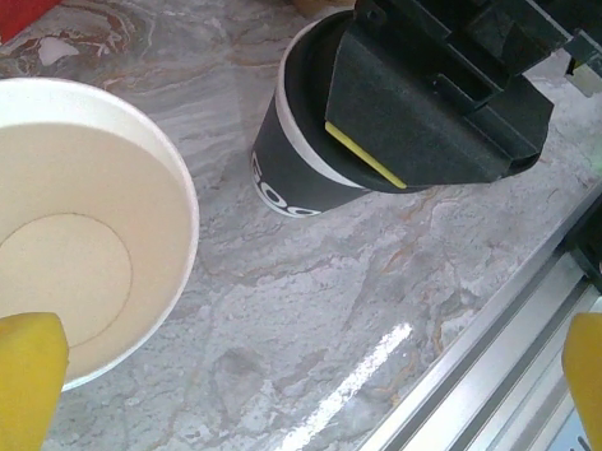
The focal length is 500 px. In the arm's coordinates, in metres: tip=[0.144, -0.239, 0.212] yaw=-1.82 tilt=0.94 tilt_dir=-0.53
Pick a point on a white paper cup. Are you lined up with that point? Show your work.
White paper cup: pixel (44, 198)
Spot straight below the gripper: (180, 369)
Error right in the picture ≈ -0.072 m
Error up in the picture ≈ 0.064 m
Picture right, in the arm's axes = (cos(yaw), sin(yaw)) = (cos(-1.82), sin(-1.82)) = (-0.247, -0.969)
Picture up, in the arm's axes = (-sin(yaw), cos(yaw)) = (0.969, -0.247)
Move = error right × picture right + error up × picture up = -0.072 × (-0.247, -0.969) + 0.064 × (0.969, -0.247) = (0.080, 0.054) m
New position = tip + move = (0.144, -0.239) + (0.080, 0.054) = (0.224, -0.185) m
Length of the move = √(0.080² + 0.054²) = 0.097 m
Lined up (within 0.02 m)? 0.097 ≥ 0.02, so no
